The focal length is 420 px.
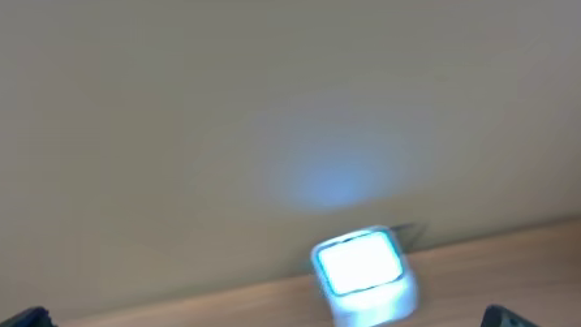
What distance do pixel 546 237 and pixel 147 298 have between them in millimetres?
695

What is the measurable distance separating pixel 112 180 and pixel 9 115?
5.64 inches

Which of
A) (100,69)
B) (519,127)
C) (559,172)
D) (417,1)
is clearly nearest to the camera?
(100,69)

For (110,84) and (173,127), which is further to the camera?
(173,127)

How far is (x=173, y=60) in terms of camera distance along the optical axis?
1.591 ft

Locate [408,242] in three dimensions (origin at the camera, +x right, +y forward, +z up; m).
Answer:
(0.207, 0.754, -0.141)

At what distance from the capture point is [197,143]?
553 millimetres

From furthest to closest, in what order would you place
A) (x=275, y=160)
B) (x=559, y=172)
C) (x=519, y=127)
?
(x=559, y=172)
(x=519, y=127)
(x=275, y=160)

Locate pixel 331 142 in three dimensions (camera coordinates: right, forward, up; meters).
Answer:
(0.056, 0.598, 0.029)

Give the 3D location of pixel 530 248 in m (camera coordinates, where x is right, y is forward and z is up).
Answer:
(0.408, 0.733, -0.145)

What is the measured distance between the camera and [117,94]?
0.49 metres

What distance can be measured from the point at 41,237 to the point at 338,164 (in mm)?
441

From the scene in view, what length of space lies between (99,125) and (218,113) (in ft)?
0.48

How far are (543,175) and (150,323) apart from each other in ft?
2.30

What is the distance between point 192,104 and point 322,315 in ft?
1.26

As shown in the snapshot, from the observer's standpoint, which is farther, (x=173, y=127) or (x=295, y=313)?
(x=295, y=313)

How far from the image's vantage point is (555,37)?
0.58 m

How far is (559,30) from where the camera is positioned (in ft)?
1.88

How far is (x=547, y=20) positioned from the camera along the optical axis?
56.0 cm

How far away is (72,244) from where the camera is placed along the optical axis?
23.66 inches

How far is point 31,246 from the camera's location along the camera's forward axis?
58.7 cm

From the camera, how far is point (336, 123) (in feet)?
1.91

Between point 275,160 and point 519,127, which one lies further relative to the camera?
point 519,127
